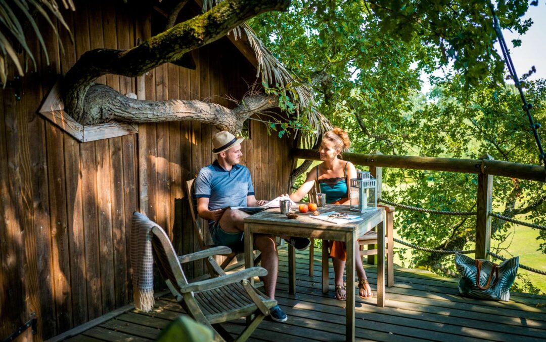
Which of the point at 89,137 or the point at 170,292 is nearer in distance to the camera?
the point at 89,137

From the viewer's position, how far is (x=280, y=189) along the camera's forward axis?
596 cm

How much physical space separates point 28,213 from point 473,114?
7.57m

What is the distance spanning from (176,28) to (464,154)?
9.52 metres

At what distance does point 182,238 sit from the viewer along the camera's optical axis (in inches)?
172

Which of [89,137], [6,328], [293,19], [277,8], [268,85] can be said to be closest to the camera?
[277,8]

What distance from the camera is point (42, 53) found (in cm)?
297

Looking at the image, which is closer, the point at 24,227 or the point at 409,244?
the point at 24,227

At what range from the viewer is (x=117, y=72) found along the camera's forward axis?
2775 mm

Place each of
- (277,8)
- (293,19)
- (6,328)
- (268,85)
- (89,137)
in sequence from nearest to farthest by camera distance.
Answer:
(277,8)
(6,328)
(89,137)
(268,85)
(293,19)

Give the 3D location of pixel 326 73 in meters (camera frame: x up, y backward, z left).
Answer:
(1.42, -6.32, -0.77)

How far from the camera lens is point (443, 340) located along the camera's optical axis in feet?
10.2

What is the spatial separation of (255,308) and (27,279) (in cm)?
145

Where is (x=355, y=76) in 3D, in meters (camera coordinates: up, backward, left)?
(1.61, -7.47, -1.41)

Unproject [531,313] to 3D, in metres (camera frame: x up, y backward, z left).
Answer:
(-1.17, -3.56, -2.11)

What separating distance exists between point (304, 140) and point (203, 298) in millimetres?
3600

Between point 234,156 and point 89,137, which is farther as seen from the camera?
point 234,156

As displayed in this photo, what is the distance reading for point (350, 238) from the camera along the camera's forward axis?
10.0ft

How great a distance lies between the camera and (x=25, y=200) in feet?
8.99

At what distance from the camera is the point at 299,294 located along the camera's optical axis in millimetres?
4078

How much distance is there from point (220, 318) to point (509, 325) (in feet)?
7.48

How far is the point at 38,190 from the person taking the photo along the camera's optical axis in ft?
9.73

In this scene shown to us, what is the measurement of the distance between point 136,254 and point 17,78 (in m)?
1.40
